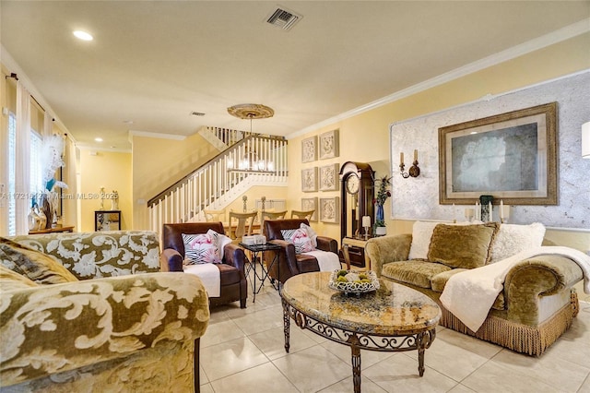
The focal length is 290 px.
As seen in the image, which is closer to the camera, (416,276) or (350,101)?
(416,276)

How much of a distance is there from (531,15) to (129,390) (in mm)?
3689

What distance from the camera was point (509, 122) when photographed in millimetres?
3102

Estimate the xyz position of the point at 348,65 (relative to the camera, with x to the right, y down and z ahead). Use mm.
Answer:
(622, -1504, 3342)

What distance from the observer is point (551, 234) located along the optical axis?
2.82 metres

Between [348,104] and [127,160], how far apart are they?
682 cm

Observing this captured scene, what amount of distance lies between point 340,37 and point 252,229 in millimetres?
3419

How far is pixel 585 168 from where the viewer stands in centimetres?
260

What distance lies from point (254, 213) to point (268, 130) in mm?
2354

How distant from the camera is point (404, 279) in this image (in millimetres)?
2850

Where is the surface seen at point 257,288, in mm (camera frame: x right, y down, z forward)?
(-490, 1203, 3801)

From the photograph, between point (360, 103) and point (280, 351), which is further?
point (360, 103)

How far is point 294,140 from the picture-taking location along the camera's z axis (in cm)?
657

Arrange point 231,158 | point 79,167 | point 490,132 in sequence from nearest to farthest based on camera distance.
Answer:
point 490,132
point 231,158
point 79,167

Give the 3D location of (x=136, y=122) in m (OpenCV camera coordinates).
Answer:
(-3.06, -1.44, 5.61)

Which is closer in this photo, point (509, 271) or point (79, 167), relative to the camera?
point (509, 271)

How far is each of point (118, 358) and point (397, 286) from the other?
181 cm

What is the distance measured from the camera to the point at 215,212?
5.62 metres

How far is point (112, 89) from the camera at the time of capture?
13.0 feet

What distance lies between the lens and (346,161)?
5008 millimetres

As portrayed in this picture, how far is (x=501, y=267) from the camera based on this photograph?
238cm

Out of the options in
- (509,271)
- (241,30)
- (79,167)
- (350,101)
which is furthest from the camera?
(79,167)

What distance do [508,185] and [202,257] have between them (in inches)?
134
